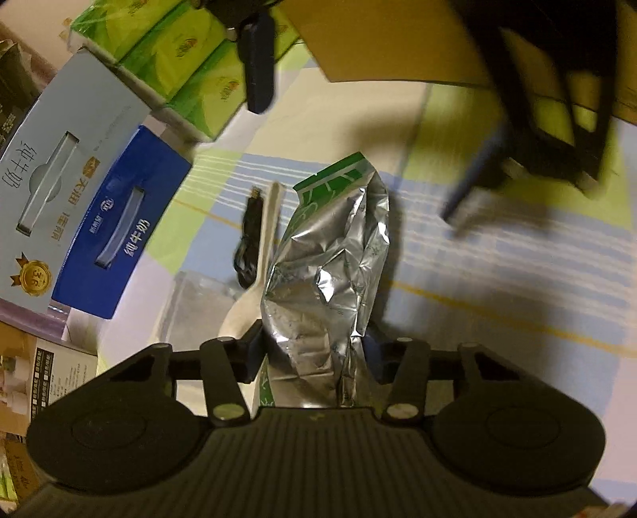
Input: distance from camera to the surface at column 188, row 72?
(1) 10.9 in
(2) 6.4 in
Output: 1
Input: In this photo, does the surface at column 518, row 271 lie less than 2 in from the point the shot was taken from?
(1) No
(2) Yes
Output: 1
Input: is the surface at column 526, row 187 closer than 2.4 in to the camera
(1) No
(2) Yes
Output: 1
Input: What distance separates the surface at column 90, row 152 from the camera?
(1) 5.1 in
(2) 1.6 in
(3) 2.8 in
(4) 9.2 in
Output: 4
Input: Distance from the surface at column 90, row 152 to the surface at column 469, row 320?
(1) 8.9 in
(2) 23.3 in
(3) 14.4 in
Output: 3
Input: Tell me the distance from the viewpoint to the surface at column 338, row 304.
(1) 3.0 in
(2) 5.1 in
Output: 2
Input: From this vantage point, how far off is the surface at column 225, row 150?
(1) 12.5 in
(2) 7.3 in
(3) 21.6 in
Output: 1
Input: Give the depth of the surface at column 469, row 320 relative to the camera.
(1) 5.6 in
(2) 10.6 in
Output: 1
